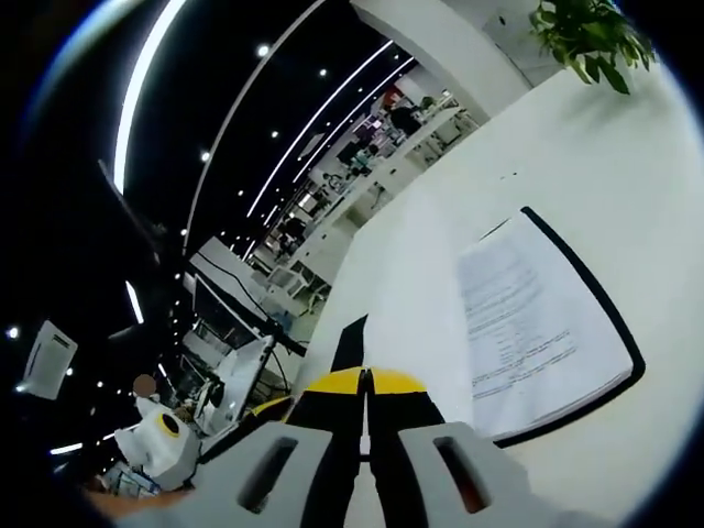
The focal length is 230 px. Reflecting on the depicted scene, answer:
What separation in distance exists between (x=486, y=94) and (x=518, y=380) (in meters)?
2.788

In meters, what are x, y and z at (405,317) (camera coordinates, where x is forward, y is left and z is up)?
(0.394, -0.077, -0.082)

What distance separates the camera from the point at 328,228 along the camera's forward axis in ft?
8.934

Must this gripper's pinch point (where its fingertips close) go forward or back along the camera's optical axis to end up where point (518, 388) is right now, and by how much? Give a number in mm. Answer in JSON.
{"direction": "forward", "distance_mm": 31}

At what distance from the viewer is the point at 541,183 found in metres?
0.303

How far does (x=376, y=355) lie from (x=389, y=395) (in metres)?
0.321

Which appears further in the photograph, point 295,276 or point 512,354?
point 295,276

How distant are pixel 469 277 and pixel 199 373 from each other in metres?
1.470

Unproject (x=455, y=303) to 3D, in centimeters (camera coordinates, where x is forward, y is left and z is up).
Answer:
(30.9, -13.5, -4.7)

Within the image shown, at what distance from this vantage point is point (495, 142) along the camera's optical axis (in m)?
0.568

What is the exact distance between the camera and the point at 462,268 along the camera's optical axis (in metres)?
0.345

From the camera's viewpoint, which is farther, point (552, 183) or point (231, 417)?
point (231, 417)

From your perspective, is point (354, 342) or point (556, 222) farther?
point (354, 342)

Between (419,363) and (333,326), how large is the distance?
375 mm

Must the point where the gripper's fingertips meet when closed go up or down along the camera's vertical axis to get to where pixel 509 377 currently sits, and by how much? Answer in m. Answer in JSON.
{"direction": "down", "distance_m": 0.041}

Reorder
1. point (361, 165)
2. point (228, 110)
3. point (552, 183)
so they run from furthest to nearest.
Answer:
point (361, 165)
point (228, 110)
point (552, 183)

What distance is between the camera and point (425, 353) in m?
0.296

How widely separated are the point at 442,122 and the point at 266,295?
3.550 metres

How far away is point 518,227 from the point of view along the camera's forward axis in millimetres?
293

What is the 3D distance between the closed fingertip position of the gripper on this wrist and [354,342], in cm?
36.9

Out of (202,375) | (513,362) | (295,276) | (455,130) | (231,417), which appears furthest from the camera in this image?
(455,130)

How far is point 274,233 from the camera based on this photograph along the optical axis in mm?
5402

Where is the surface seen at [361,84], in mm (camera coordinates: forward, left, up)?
(4868, -1, 5095)

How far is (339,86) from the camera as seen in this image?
3738mm

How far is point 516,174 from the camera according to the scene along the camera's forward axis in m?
0.383

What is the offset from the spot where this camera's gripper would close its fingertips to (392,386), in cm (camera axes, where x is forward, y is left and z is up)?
(-3.7, -0.9, 1.3)

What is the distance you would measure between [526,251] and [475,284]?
0.088m
